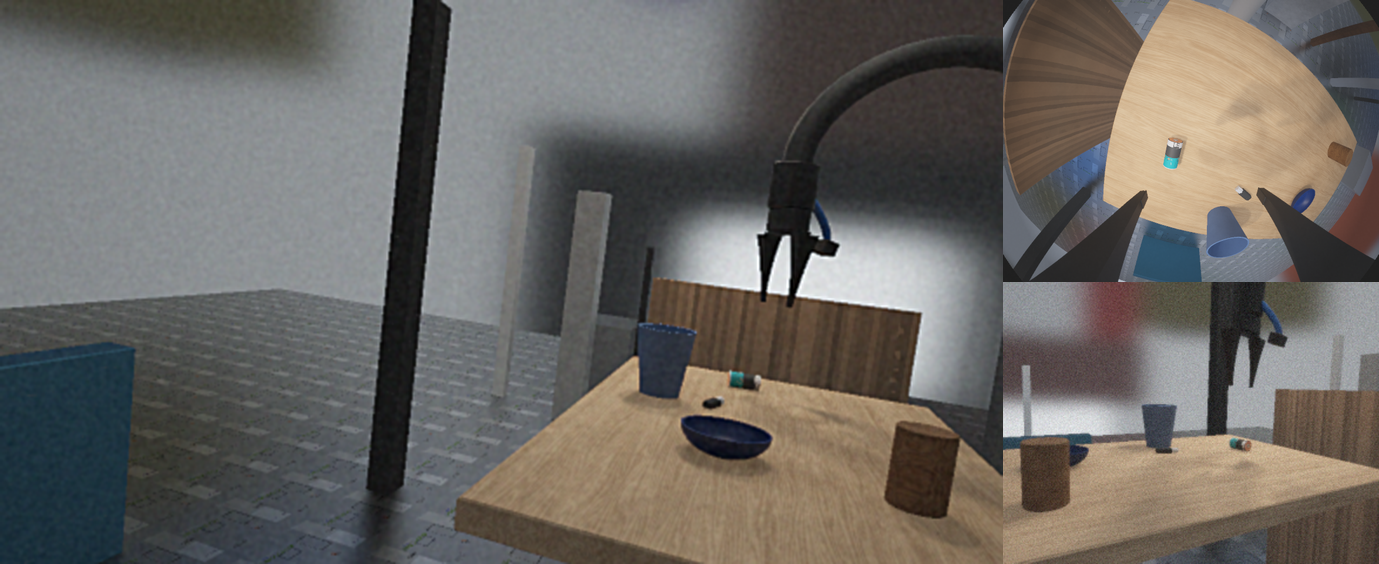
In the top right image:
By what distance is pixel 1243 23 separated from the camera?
183mm

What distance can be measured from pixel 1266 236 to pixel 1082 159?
1403 millimetres

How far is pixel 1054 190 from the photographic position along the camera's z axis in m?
1.077

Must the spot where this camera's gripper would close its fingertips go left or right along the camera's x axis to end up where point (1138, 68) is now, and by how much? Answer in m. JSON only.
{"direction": "left", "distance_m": 0.104}

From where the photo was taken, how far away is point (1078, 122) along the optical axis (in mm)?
343

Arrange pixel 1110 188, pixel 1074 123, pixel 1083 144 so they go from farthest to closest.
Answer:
pixel 1083 144 > pixel 1074 123 > pixel 1110 188

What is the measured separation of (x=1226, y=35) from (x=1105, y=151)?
3.592 ft

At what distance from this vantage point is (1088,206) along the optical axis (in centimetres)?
111.7

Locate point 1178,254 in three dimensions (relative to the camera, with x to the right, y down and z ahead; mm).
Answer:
(-139, 1245, 1138)

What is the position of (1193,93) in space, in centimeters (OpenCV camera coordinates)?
(0.3, -8.1, 22.2)

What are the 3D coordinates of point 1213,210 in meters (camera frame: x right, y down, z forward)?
(0.052, 0.160, 0.281)

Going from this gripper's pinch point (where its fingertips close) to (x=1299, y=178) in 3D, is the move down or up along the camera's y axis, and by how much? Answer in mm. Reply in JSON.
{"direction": "down", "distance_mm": 60}

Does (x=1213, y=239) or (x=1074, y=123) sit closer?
(x=1213, y=239)

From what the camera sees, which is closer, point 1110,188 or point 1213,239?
point 1213,239

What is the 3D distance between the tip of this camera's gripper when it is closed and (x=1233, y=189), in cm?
20.6

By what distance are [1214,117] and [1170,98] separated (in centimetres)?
8.4

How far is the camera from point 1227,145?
0.818 ft

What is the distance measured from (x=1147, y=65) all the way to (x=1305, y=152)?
405mm

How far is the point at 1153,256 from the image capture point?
100.5 cm

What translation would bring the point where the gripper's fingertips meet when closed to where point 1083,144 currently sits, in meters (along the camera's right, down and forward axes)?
(-0.423, -0.030, 0.312)

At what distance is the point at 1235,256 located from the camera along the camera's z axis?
143.9 cm

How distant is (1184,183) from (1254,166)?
151mm

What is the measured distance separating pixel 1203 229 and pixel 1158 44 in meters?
0.437

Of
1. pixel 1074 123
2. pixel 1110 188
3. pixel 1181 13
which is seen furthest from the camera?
pixel 1074 123

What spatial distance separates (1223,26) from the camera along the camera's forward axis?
0.187 m

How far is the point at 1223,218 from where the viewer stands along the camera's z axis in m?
0.245
